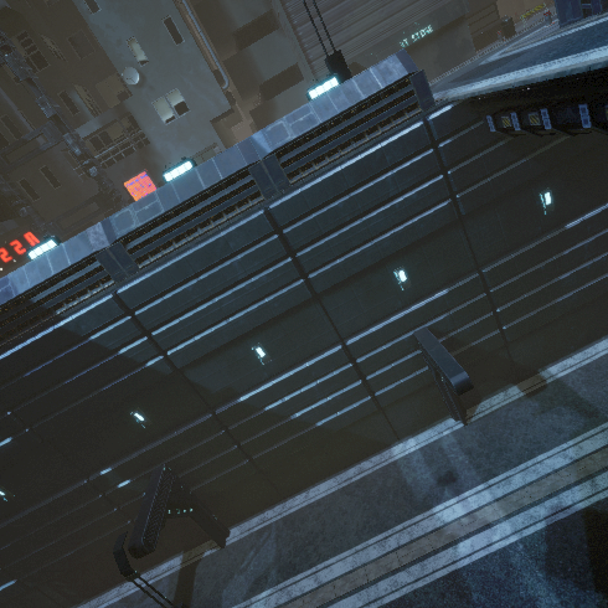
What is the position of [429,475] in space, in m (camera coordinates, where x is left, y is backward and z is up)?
(-5.09, -15.72, -6.89)

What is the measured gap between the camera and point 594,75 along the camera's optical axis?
7.77m

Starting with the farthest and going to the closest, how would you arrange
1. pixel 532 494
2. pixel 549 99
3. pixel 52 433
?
1. pixel 52 433
2. pixel 532 494
3. pixel 549 99

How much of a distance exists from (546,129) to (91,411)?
17.7 m

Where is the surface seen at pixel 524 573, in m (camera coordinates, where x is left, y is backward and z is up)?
(-6.55, -11.48, -7.99)

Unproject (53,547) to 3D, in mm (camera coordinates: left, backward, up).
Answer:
(10872, -17956, -10652)

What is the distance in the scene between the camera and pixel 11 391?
15.0 metres

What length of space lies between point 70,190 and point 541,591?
28692 mm

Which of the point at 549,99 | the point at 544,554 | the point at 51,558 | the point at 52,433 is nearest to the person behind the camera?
the point at 549,99

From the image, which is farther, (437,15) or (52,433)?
(437,15)

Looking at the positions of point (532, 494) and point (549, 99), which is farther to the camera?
point (532, 494)

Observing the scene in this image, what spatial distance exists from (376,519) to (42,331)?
14.1 meters

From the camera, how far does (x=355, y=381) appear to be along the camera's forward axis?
16.4 metres

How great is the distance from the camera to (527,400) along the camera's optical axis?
16.3 m

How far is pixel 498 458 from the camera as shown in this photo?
1484 cm

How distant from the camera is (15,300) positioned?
563 inches

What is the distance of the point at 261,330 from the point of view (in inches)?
600

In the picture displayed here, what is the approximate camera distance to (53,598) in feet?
63.7

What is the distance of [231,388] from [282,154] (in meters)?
9.10

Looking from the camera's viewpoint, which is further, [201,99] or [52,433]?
[201,99]

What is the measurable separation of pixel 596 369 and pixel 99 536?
73.8 ft

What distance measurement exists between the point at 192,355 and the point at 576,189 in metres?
15.6

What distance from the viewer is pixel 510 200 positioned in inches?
559
